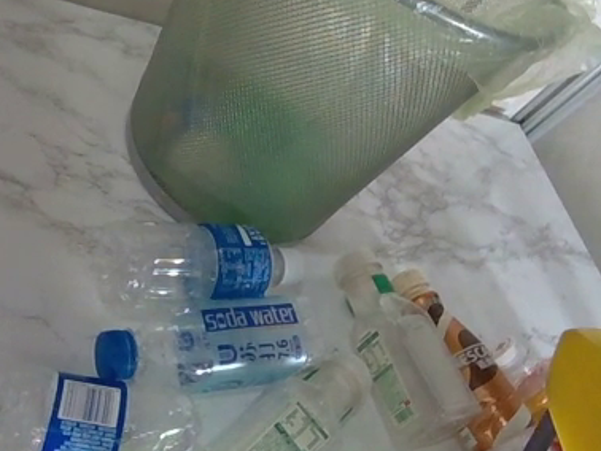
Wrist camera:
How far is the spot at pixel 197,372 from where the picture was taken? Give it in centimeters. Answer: Approximately 41.2 centimeters
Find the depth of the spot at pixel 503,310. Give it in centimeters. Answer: Approximately 69.5 centimeters
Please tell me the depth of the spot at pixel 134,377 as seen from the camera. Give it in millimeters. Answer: Approximately 397 millimeters
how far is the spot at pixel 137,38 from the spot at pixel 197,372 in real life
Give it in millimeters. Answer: Approximately 369 millimeters
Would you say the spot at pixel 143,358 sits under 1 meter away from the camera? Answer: Yep
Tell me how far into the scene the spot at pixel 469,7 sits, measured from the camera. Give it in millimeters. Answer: Approximately 506 millimeters
